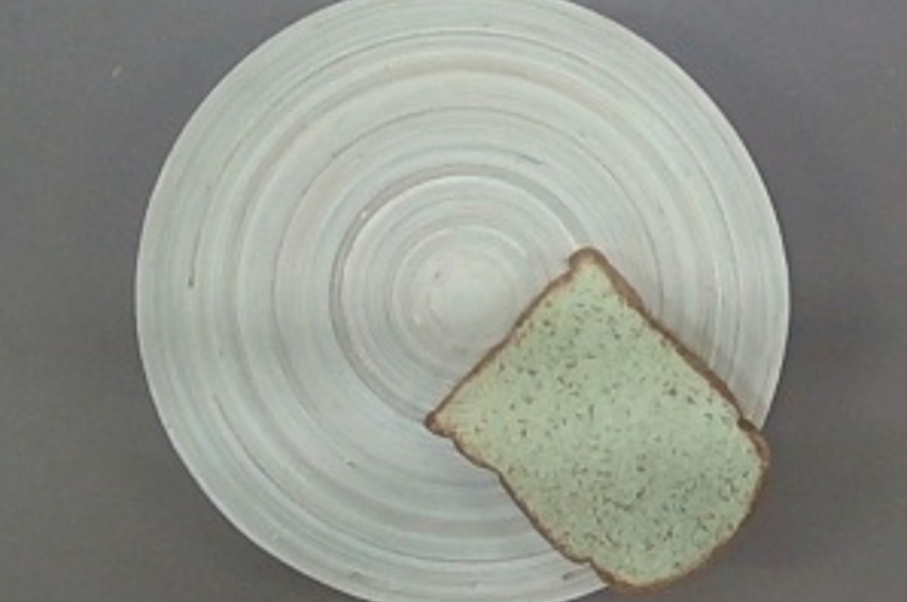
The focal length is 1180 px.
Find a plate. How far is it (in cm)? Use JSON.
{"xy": [394, 174], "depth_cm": 55.7}
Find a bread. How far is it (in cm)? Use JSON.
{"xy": [610, 433], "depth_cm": 55.0}
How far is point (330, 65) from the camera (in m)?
0.529
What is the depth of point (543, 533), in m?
0.556
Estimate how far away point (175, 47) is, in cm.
55.3
